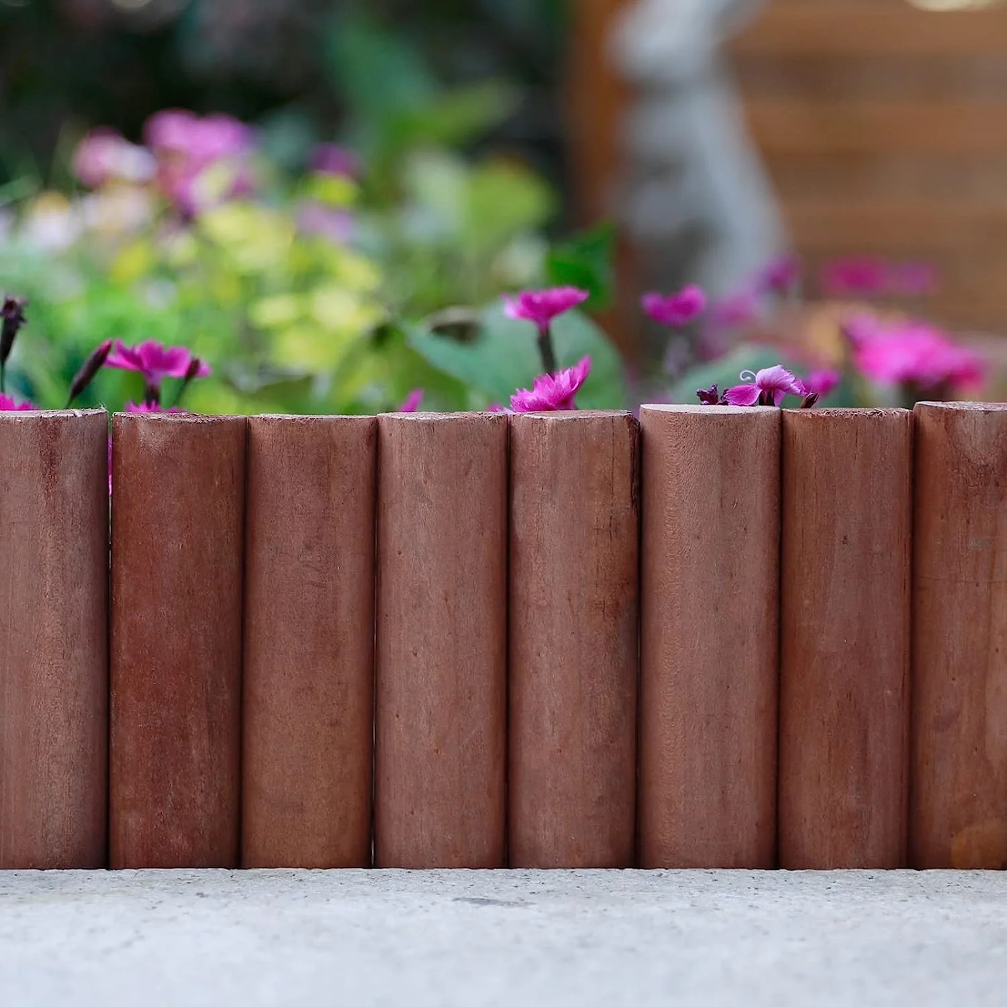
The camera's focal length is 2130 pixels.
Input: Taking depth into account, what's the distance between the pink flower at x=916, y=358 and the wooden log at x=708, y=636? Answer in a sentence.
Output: They're about 0.374 metres apart.
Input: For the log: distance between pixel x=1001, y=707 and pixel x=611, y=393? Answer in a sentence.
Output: I'd say 0.255 metres.
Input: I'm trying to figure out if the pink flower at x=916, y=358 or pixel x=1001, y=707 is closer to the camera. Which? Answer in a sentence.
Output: The closer one is pixel x=1001, y=707.
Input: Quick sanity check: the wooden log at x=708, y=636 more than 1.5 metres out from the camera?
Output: nope
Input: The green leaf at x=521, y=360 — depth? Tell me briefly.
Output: Maybe 1.015 metres.
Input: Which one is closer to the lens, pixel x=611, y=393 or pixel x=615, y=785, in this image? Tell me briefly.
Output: Pixel x=615, y=785.
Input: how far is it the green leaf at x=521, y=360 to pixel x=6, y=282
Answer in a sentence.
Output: I'd say 0.385 metres.
